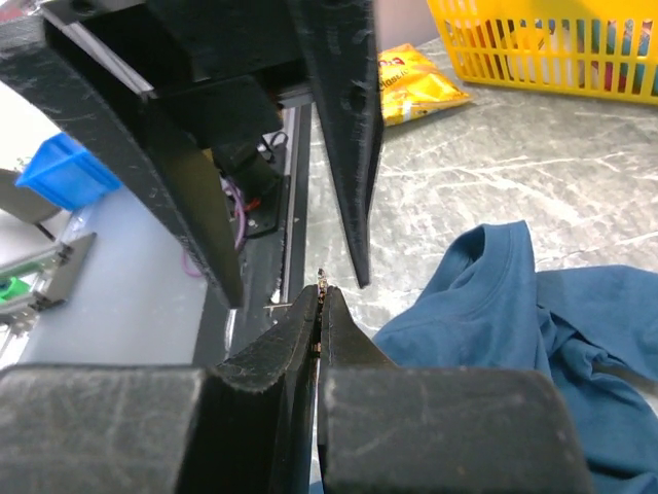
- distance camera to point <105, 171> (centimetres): 83
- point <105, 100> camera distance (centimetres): 12
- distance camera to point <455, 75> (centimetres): 63
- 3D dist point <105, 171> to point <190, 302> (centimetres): 45
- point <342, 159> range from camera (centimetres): 14
